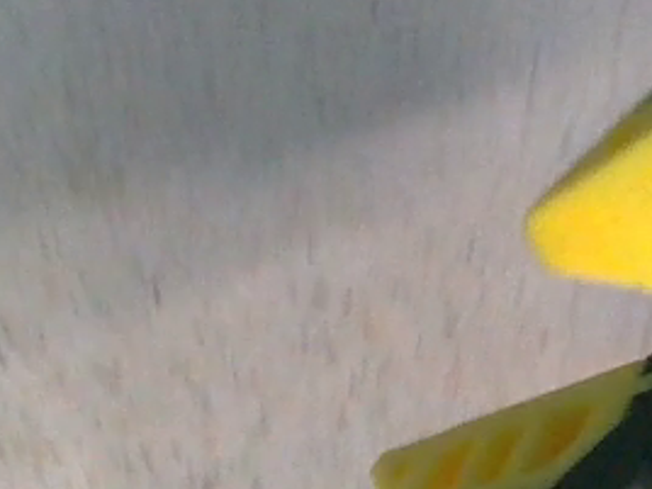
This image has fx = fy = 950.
<question>Estimate how far from the lens pixel (120,322) is. In cm, please. Answer in a sentence.</question>
<answer>It's 23.3 centimetres away.</answer>
<question>What is the distance between the camera and pixel (417,327) in cm? Tell me briefly.</question>
<answer>Maybe 26.6 centimetres.</answer>
<question>Checking: how far is pixel (103,35) from my camera right now in cm? Tell me briefly.</question>
<answer>Roughly 25.0 centimetres.</answer>
<question>Find which of pixel (594,380) and pixel (76,388) lies farther from the camera. Answer in a sentence.</question>
<answer>I'd go with pixel (76,388).</answer>
<question>Depth of pixel (261,385) from the viewer in cm? Answer in a sentence.</question>
<answer>That's 24.3 centimetres.</answer>
<question>How far back from the lens is pixel (280,332) in cm? Answer in a sentence.</question>
<answer>Its depth is about 24.9 centimetres.</answer>
<question>Tell me how far it is between pixel (76,388) and pixel (417,327). In cm, please. Tell me briefly.</question>
<answer>Around 9.5 centimetres, point to point.</answer>
